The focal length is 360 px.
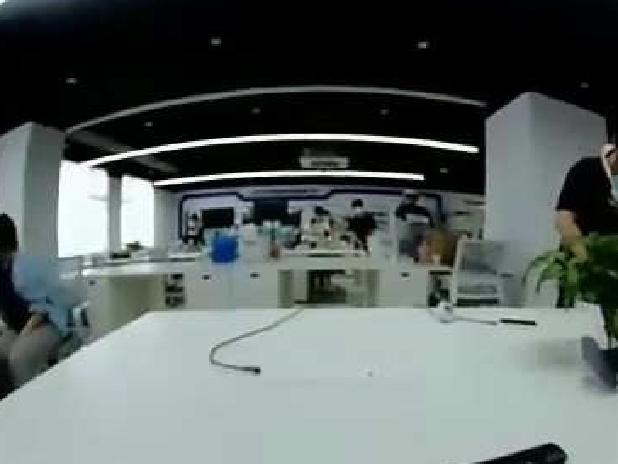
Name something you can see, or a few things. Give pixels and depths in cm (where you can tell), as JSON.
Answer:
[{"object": "thin cable", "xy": [235, 339]}, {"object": "white table", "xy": [311, 420], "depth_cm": 43.3}]

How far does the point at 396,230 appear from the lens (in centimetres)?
348.1

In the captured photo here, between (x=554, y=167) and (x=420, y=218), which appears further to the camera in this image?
(x=420, y=218)

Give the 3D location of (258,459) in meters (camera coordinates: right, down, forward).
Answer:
(-0.065, 0.247, 0.340)

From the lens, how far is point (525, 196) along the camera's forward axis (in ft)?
8.736

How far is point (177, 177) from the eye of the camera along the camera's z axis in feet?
16.988

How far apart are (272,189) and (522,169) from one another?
3.272 meters

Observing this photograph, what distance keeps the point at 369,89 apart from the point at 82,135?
3589 millimetres

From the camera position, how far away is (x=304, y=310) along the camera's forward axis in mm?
1123

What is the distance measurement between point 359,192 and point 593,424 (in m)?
4.592

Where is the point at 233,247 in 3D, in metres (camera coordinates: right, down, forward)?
(-0.707, 0.125, 3.323)

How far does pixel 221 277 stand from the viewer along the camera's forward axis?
2.717 metres

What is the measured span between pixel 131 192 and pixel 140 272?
7.907 ft

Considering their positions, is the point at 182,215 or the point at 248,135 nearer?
the point at 248,135

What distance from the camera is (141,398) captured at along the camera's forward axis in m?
0.492

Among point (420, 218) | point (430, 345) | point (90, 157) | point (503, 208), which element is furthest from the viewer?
point (90, 157)

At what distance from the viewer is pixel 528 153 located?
2599mm

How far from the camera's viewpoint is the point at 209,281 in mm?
2717
